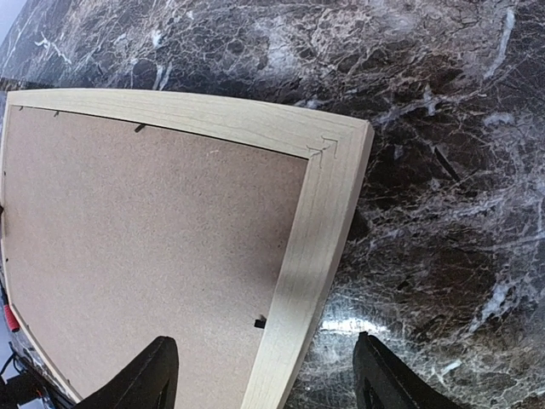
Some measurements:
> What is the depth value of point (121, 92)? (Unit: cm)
15.9cm.
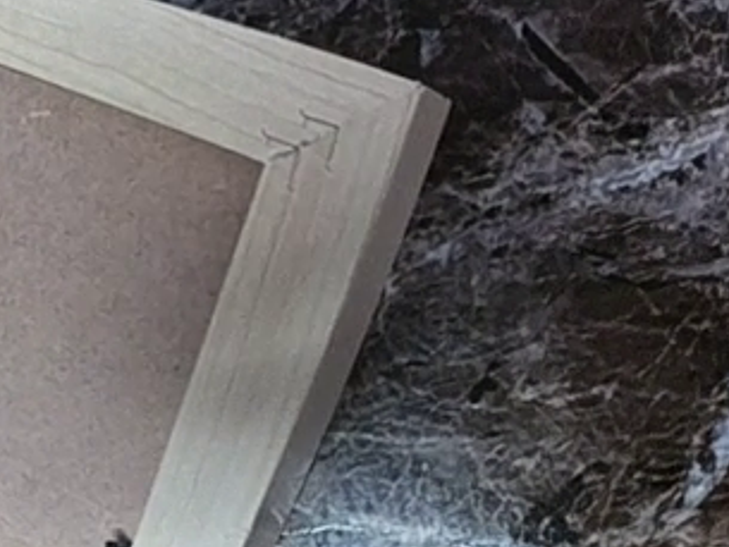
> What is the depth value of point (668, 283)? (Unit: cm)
12.7cm.
